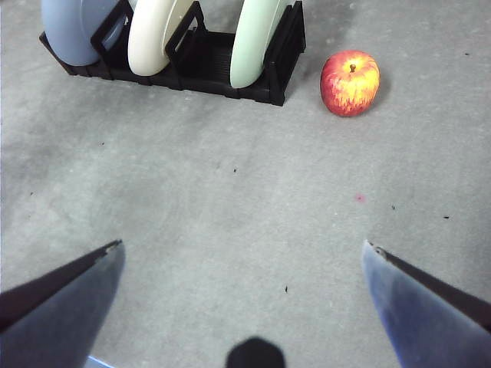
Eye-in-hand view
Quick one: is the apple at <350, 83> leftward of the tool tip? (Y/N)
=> N
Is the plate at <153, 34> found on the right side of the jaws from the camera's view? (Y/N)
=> N
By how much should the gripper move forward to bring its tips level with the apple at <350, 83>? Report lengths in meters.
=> Roughly 0.299 meters
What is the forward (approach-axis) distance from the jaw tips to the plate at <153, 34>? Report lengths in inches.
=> Roughly 13.5 inches
